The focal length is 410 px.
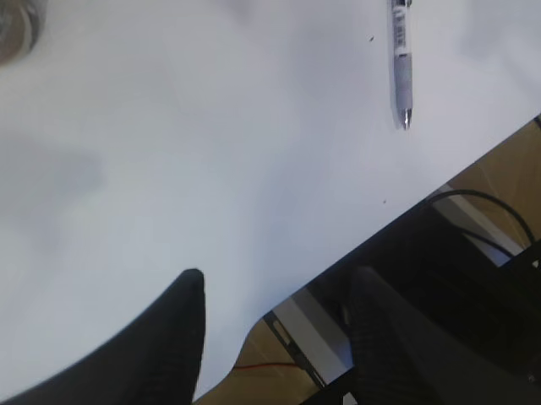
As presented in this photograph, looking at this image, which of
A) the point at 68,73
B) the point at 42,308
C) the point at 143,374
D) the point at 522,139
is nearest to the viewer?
the point at 143,374

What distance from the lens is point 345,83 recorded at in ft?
1.002

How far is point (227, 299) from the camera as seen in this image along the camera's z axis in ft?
1.055

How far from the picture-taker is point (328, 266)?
0.331 metres

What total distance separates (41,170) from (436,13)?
30.0 cm

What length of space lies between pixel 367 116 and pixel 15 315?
0.954 ft

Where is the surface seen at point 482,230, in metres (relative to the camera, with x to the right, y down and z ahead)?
(0.352, 0.071, 0.702)

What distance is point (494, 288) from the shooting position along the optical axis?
20.65 inches

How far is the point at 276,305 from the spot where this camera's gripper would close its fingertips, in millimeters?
218

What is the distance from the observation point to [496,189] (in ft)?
3.909

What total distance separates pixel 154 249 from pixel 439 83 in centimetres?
24.7

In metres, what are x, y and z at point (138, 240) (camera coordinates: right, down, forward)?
(-0.096, 0.037, 0.300)

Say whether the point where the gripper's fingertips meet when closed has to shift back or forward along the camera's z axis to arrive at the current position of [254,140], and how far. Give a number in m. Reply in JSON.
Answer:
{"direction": "forward", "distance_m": 0.181}

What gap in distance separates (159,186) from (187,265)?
63 mm

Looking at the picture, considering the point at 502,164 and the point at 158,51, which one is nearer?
the point at 158,51

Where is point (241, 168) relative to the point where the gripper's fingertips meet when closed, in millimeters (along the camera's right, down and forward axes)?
(-24, -47, 183)

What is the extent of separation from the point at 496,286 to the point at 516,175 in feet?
2.642

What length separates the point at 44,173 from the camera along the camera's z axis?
28.1cm

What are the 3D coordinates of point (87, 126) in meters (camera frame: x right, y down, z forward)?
(-0.123, -0.041, 0.280)

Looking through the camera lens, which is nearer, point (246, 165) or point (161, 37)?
point (161, 37)

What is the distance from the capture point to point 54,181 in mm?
283

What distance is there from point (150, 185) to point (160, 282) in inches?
2.89

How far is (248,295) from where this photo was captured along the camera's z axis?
1.062 feet

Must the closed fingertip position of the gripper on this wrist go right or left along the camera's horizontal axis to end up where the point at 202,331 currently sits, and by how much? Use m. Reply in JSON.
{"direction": "left", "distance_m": 0.021}

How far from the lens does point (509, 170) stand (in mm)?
1187

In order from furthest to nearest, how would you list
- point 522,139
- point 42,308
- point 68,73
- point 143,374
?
1. point 522,139
2. point 42,308
3. point 68,73
4. point 143,374

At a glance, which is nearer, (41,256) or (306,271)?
(41,256)
